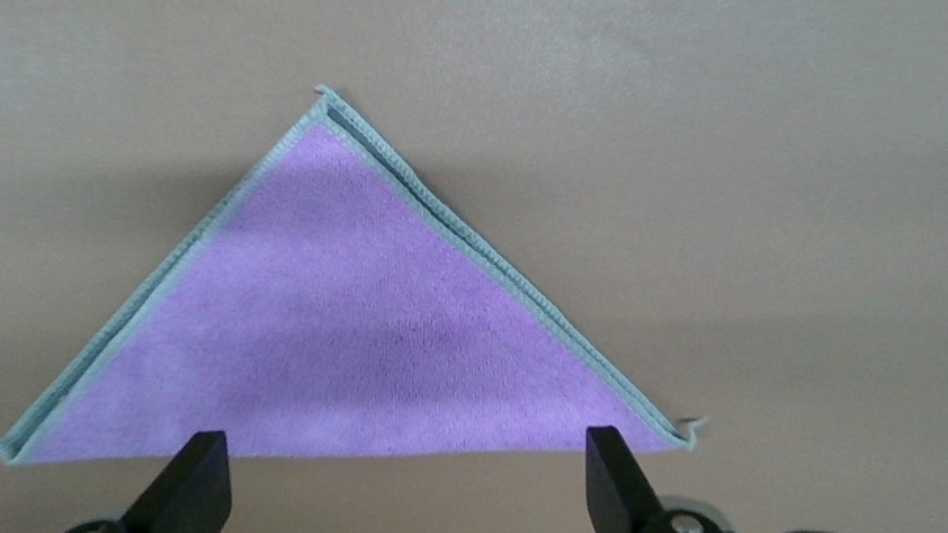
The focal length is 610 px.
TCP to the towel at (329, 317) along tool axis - 11.7 cm
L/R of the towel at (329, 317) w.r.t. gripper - Left
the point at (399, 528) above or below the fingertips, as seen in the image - Below
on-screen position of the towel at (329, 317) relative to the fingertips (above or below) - Above
